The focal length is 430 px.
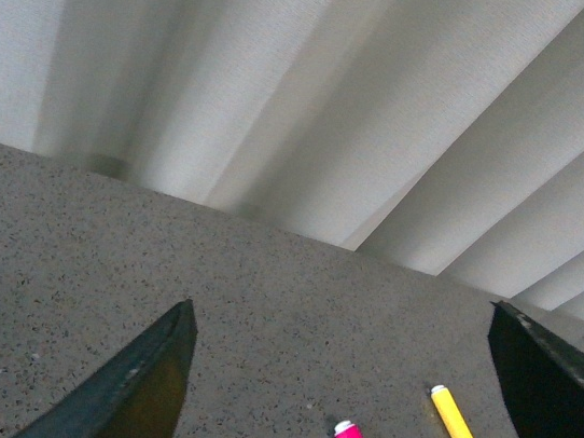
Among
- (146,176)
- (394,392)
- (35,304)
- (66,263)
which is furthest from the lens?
(146,176)

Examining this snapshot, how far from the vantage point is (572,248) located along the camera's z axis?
547mm

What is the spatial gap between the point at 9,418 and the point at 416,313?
375 mm

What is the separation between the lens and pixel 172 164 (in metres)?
0.367

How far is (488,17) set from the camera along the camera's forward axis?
322mm

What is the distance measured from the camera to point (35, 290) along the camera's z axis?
0.249m

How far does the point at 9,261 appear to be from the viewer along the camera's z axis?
0.253 m

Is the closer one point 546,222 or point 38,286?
point 38,286

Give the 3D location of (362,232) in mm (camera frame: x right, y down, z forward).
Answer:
(75, 15, 458)

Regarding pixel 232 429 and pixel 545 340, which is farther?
pixel 232 429

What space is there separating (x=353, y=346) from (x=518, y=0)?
0.297 meters

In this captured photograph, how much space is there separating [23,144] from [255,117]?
172mm

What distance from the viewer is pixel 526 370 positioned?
81 millimetres

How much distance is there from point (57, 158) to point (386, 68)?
0.279m

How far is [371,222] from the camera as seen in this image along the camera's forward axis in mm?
447

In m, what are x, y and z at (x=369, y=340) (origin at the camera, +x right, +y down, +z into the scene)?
(0.070, 0.110, 0.385)

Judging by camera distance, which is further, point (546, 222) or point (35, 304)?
point (546, 222)

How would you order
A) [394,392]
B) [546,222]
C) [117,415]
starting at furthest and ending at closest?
1. [546,222]
2. [394,392]
3. [117,415]

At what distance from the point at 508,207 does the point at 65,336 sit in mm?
443

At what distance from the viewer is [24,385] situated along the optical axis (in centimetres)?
21.1

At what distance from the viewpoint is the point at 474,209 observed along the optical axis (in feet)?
1.569

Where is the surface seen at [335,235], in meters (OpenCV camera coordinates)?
(0.047, 0.018, 0.457)

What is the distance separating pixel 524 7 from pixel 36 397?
39.4cm
